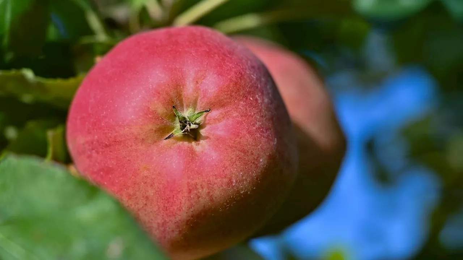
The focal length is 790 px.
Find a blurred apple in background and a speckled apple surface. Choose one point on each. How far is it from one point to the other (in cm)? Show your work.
Blurred apple in background: pixel (308, 131), depth ~ 29.0 cm
Speckled apple surface: pixel (181, 164), depth ~ 22.1 cm
Offset across the image ~ 4.3 cm
Depth offset = 29.0 - 22.1 = 6.9 cm
Total distance = sqrt(offset across the image**2 + depth offset**2) = sqrt(4.3**2 + 6.9**2) = 8.1 cm
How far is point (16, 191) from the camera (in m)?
0.200
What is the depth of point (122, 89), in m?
0.229
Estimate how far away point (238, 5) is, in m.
0.348
